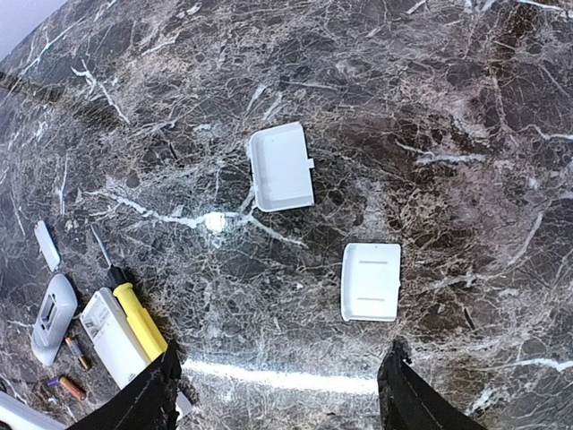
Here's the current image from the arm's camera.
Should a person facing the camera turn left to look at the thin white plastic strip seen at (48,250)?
No.
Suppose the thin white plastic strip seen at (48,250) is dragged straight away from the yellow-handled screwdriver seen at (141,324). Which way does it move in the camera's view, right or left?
Left.
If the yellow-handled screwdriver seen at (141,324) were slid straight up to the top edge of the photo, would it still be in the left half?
Yes.
